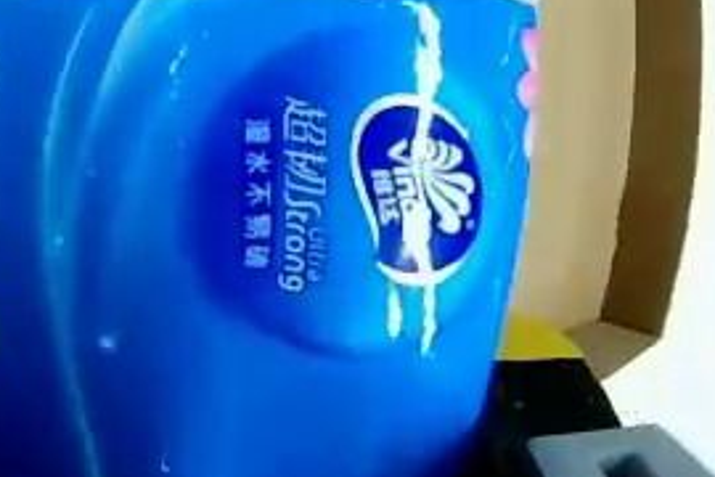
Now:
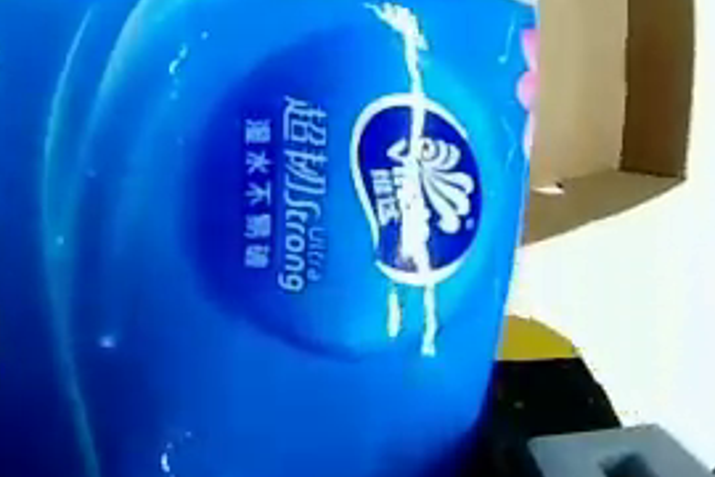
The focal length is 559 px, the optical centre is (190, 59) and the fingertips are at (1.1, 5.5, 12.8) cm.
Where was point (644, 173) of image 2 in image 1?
[631, 329]
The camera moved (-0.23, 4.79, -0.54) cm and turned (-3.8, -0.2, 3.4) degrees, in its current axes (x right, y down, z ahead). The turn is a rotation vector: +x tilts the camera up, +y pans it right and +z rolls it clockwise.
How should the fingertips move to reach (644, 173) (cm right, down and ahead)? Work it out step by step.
Same point in image 1: (631, 329)
Lens distortion: too large to triangulate
Depth ≈ 20.2 cm
Right of the camera ≈ 22.2 cm
Down from the camera ≈ 5.6 cm
From the fingertips = (right, down, depth) - fingertips = (22.2, 5.6, 20.2) - (1.1, 5.5, 12.8) = (21.1, 0.1, 7.4) cm
Between the fingers? no
